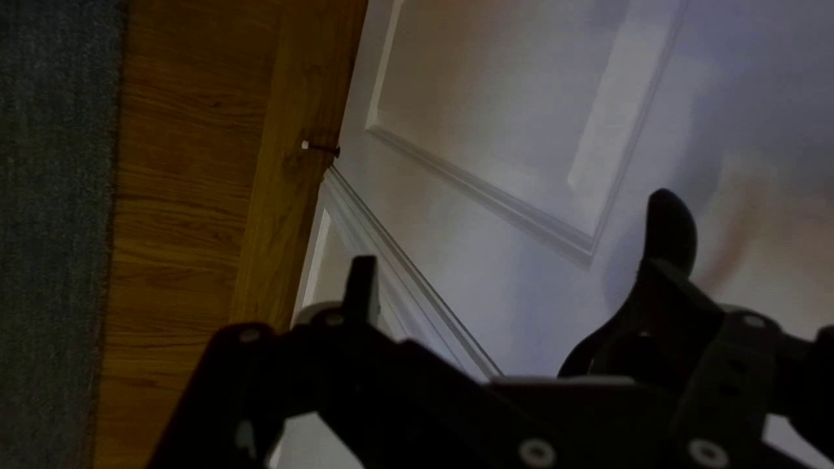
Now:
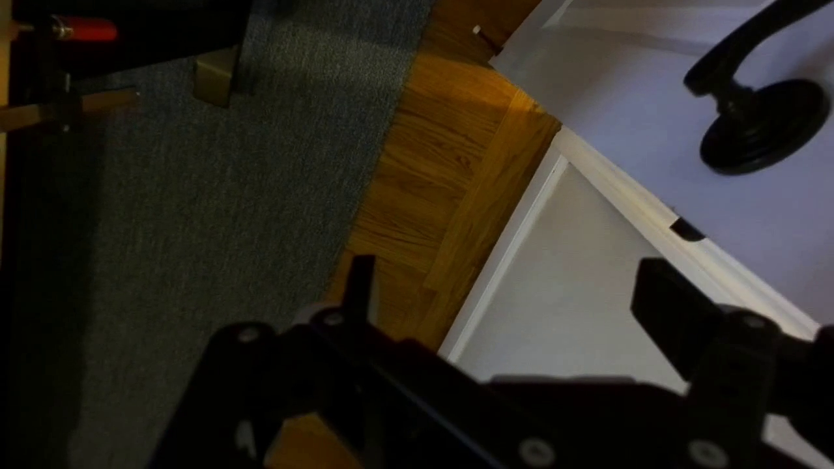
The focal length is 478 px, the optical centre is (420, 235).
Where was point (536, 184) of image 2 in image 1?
[312, 244]
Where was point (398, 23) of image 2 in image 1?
[80, 96]
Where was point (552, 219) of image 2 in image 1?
[326, 284]
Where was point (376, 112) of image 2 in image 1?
[86, 205]
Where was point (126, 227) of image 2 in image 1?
out of view
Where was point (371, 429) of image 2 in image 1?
on the gripper
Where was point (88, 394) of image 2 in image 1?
out of view
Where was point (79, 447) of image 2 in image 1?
out of view
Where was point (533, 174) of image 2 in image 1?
[309, 232]
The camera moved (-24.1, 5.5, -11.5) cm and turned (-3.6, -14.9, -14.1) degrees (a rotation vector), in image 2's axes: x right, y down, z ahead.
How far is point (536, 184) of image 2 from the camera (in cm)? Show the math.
In image 1: (312, 244)
Lens distortion: small
Without the rotation = (312, 244) rotated by (3.6, 14.9, 14.1) degrees = (442, 203)
Parallax in x = 442 − 536 = -94 px
Pixels from centre = 442 − 420 = 22 px
Depth = (focal length × move right − pixels from centre × move ahead) / parallax = (478 × (-24.1) − 22 × (-11.5)) / (-94) = (-11519.8 − (-253)) / (-94) = -11266.8 / (-94) = 119.9 cm
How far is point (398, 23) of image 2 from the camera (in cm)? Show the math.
In image 1: (80, 96)
Lens distortion: small
Without the rotation = (80, 96) rotated by (3.6, 14.9, 14.1) degrees = (275, 25)
Parallax in x = 275 − 398 = -123 px
Pixels from centre = 275 − 420 = -145 px
Depth = (focal length × move right − pixels from centre × move ahead) / parallax = (478 × (-24.1) − (-145) × (-11.5)) / (-123) = (-11519.8 − 1667.5) / (-123) = -13187.3 / (-123) = 107.2 cm
